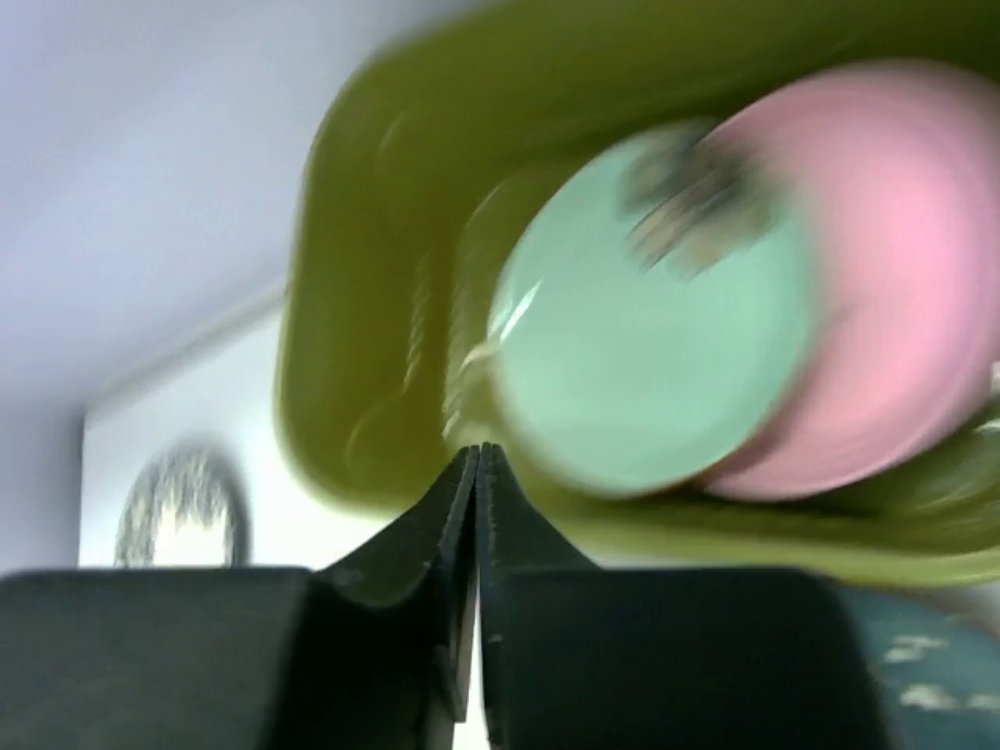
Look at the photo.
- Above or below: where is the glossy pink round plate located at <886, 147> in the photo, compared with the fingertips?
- above
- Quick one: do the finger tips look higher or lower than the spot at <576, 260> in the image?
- lower
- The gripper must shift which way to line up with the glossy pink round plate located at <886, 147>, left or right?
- right
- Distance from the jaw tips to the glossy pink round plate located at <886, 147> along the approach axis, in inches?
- around 6.8 inches
